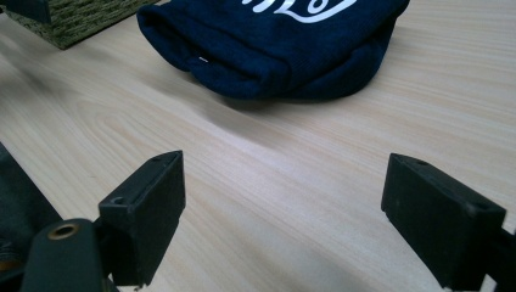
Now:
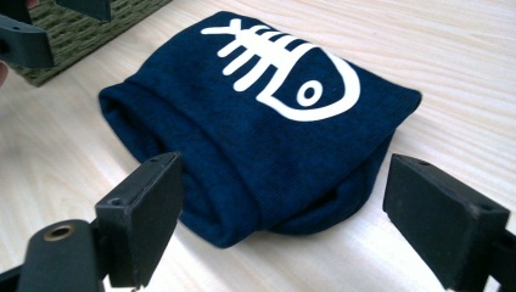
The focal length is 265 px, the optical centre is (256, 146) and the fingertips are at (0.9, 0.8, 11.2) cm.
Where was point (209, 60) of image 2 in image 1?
out of view
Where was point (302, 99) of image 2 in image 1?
[312, 8]
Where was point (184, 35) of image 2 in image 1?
out of view
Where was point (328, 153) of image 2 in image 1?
[340, 29]
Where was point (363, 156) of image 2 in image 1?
[370, 26]
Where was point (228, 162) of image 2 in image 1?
[254, 48]
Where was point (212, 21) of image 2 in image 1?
out of view
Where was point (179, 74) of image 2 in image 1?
[205, 2]
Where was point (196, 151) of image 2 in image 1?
[226, 45]
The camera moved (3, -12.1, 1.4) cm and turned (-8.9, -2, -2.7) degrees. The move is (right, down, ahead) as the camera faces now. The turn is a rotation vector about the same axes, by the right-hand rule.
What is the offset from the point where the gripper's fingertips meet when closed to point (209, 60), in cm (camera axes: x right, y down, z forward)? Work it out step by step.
In image 1: out of view, so can't triangulate
Estimated depth ~ 23.0 cm
Right of the camera = (x - centre x) * depth / focal length = (209 - 256) * 23.0 / 265 = -4.1 cm
Down from the camera = (y - centre y) * depth / focal length = (60 - 146) * 23.0 / 265 = -7.5 cm
Offset = (right, down, depth) - fingertips = (-4.1, -7.5, 23.0) - (0.9, 0.8, 11.2) = (-5.0, -8.3, 11.8) cm
Between the fingers? no
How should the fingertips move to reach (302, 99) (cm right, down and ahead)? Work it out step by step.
In image 1: (312, 8)
Lens distortion: small
With the camera's turn undone = (312, 8) rotated by (8.9, 2, 2.7) degrees = (336, -48)
Parallax in y = -48 - 99 = -147 px
Pixels from centre = -48 - 146 = -194 px
Depth = (focal length * move down - pixels from centre * move ahead) / parallax = (265 * (-12.1) - (-194) * 1.4) / (-147) = (-3206.5 - (-271.6)) / (-147) = -2934.9 / (-147) = 20.0 cm
Right of the camera = (x - centre x) * depth / focal length = (302 - 256) * 20.0 / 265 = 3.5 cm
Down from the camera = (y - centre y) * depth / focal length = (99 - 146) * 20.0 / 265 = -3.5 cm
Offset = (right, down, depth) - fingertips = (3.5, -3.5, 20.0) - (0.9, 0.8, 11.2) = (2.6, -4.3, 8.8) cm
Between the fingers? no
